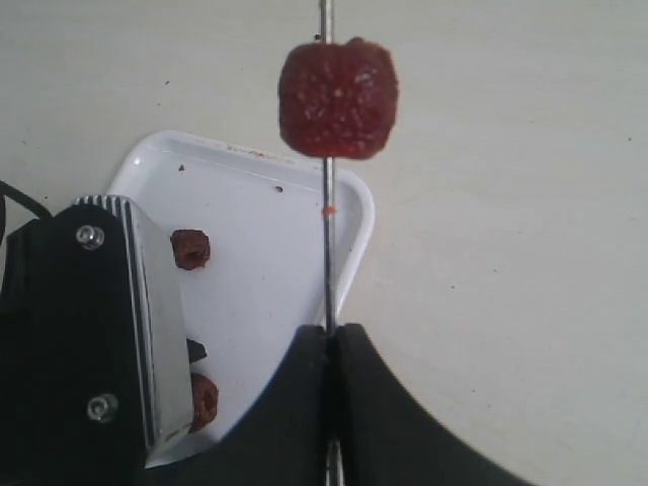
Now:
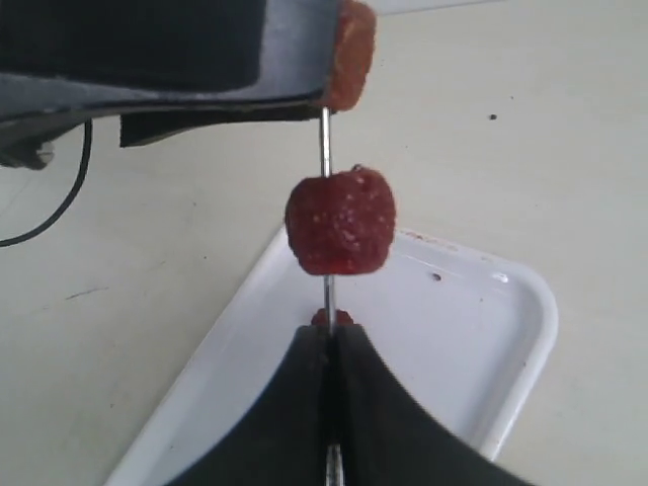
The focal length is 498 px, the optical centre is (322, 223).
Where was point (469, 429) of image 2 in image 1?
[311, 313]
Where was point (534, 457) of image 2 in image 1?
[360, 320]
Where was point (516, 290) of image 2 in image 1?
[342, 191]
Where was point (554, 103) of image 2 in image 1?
[368, 23]
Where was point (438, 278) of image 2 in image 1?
[281, 190]
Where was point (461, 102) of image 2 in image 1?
[289, 23]
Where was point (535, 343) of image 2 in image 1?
[358, 233]
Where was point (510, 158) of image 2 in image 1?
hidden
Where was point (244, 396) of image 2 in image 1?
hidden
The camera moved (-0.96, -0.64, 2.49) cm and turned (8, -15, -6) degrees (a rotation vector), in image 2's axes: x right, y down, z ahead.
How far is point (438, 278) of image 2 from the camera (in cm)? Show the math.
Match in image 1: (281, 190)
Lens distortion: small
With the camera's turn undone = (281, 190) rotated by (-8, 15, 6) degrees = (412, 263)
Disparity in x = 412 - 438 = -26 px
Pixels from centre = 412 - 322 = 90 px
Depth = (focal length * move right - pixels from centre * move ahead) / disparity = (498 * (-0.96) - 90 * 2.49) / (-26) = (-478.08 - 224.1) / (-26) = -702.18 / (-26) = 27.0 cm
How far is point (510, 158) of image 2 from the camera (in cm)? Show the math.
Match in image 1: hidden, so can't triangulate
Estimated depth ≈ 28.5 cm
